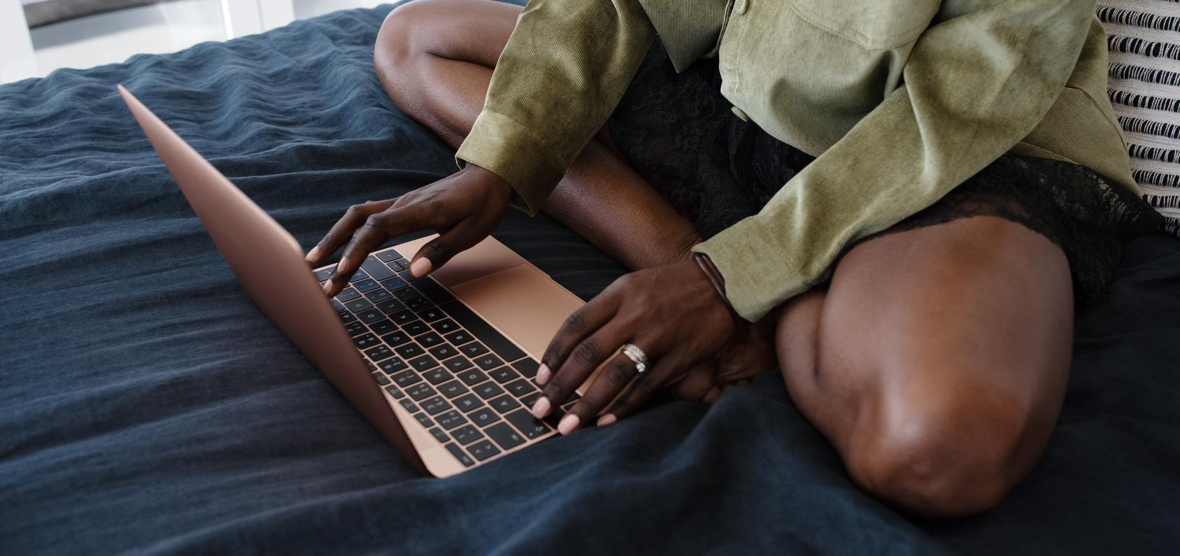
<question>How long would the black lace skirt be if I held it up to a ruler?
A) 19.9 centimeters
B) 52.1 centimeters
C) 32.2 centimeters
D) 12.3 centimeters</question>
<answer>B</answer>
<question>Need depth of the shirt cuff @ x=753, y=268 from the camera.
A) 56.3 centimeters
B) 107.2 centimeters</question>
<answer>B</answer>
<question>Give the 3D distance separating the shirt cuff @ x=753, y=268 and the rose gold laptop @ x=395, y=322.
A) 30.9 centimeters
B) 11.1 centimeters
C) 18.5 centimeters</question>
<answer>A</answer>
